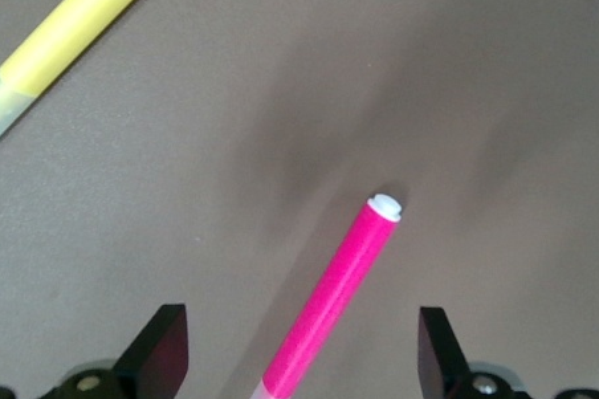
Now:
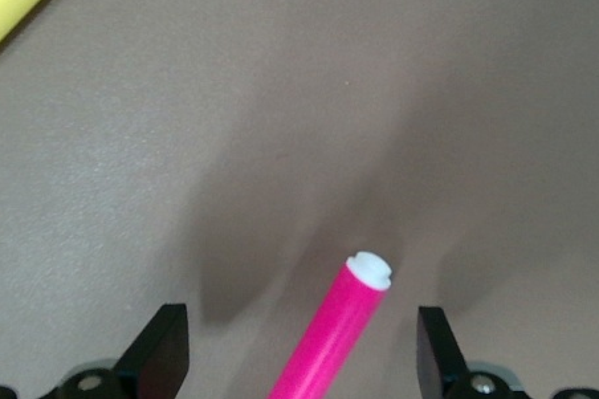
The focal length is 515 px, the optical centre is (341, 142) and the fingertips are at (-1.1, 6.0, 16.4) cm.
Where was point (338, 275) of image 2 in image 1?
[359, 213]
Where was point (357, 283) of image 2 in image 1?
[374, 217]
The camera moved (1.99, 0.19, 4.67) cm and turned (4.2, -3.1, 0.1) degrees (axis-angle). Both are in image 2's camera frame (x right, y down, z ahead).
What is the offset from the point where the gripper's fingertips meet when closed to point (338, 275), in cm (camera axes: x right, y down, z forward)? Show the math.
Match in image 1: (359, 213)
Lens distortion: small
Corrected for the turn = (359, 213) rotated by (-4.2, 3.1, -0.1) degrees = (388, 252)
Parallax in x = 388 − 338 = 50 px
Pixels from centre = 388 − 341 = 47 px
Depth = (focal length × move right − pixels from centre × move ahead) / parallax = (515 × 1.99 − 47 × 4.67) / 50 = (1024.85 − 219.49) / 50 = 805.36 / 50 = 16.1 cm
Right of the camera = (x − centre x) × depth / focal length = (338 − 341) × 16.1 / 515 = -0.1 cm
Down from the camera = (y − centre y) × depth / focal length = (275 − 142) × 16.1 / 515 = 4.2 cm
Offset = (right, down, depth) − fingertips = (-0.1, 4.2, 16.1) − (-1.1, 6.0, 16.4) = (1.0, -1.8, -0.3) cm
Between the fingers? no
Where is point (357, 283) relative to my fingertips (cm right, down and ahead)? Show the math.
Match in image 1: (374, 217)
Lens distortion: small
Corrected for the turn = (374, 217) rotated by (-4.2, 3.1, -0.1) degrees = (403, 256)
Parallax in x = 403 − 357 = 46 px
Pixels from centre = 403 − 341 = 62 px
Depth = (focal length × move right − pixels from centre × move ahead) / parallax = (515 × 1.99 − 62 × 4.67) / 46 = (1024.85 − 289.54) / 46 = 735.31 / 46 = 16.0 cm
Right of the camera = (x − centre x) × depth / focal length = (357 − 341) × 16.0 / 515 = 0.5 cm
Down from the camera = (y − centre y) × depth / focal length = (283 − 142) × 16.0 / 515 = 4.4 cm
Offset = (right, down, depth) − fingertips = (0.5, 4.4, 16.0) − (-1.1, 6.0, 16.4) = (1.6, -1.6, -0.4) cm
Between the fingers? maybe
